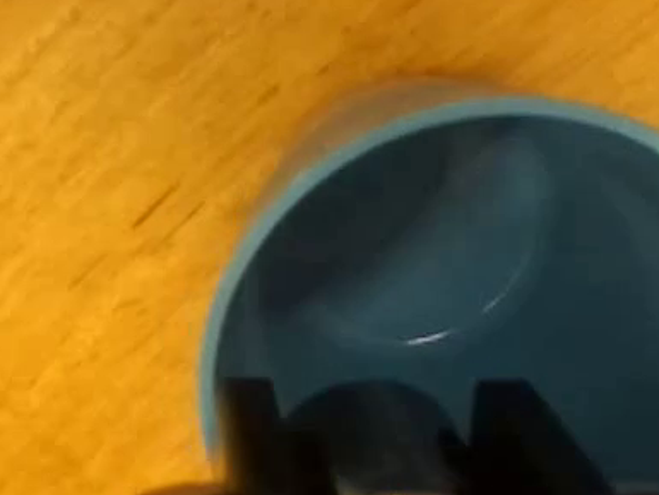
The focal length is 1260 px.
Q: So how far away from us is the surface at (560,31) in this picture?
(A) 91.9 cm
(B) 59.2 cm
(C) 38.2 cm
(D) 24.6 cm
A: (D) 24.6 cm
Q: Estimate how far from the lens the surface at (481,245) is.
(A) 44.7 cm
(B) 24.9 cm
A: (B) 24.9 cm
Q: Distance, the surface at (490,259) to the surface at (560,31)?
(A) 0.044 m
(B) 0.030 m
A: (A) 0.044 m
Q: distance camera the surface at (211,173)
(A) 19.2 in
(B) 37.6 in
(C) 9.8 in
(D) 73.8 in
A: (C) 9.8 in
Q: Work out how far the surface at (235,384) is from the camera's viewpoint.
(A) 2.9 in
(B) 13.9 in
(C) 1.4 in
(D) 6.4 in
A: (D) 6.4 in
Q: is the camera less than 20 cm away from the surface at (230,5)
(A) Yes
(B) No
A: (B) No
